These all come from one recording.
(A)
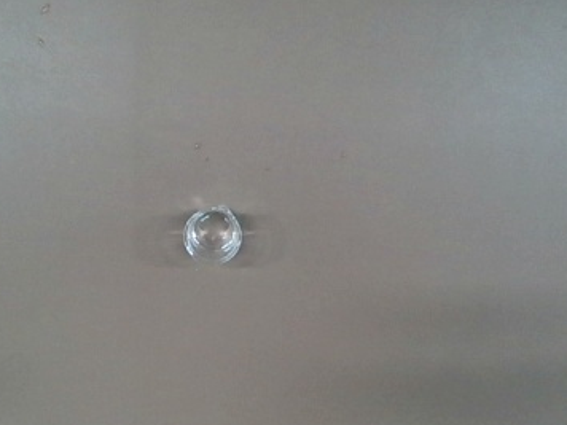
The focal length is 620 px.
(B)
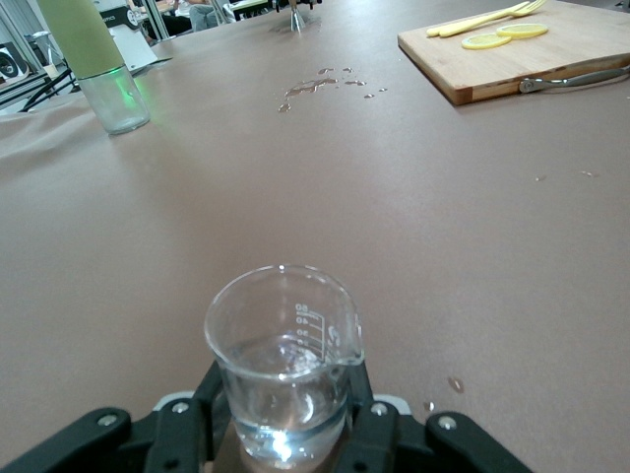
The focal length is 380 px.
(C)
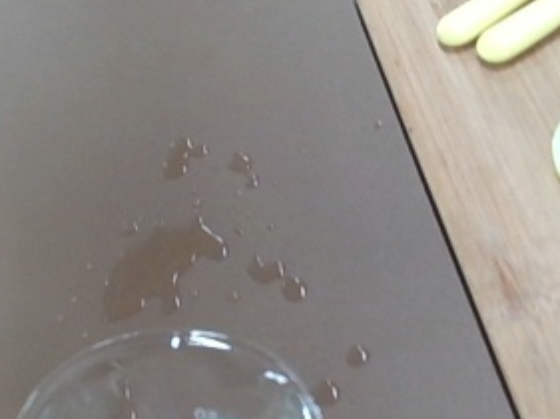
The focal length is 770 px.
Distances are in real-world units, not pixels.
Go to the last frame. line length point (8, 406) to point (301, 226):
18.8 cm
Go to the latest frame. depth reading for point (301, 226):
40.2 cm
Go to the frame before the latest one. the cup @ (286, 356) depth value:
17.2 cm
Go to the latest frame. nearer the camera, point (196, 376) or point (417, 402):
Point (196, 376)
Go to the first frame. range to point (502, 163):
58.6 cm
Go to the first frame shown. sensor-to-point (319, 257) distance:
58.0 cm
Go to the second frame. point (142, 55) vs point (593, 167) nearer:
Point (593, 167)
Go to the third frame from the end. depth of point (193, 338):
57.7 cm
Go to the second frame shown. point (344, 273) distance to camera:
21.9 cm
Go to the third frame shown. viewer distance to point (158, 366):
20.5 cm
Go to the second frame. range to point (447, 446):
9.9 cm
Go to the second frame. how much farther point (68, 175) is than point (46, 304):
20.7 cm
